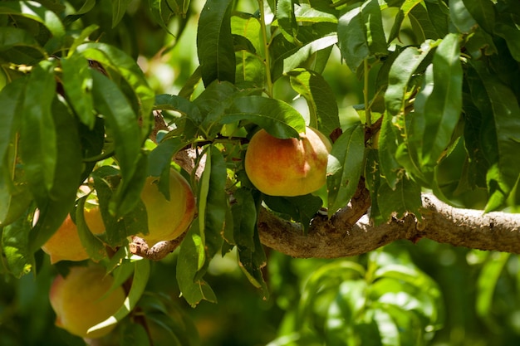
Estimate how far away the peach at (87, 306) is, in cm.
240.3
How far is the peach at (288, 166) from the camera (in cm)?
203.8
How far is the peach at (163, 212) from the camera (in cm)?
206.6
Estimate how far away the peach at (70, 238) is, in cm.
220.0
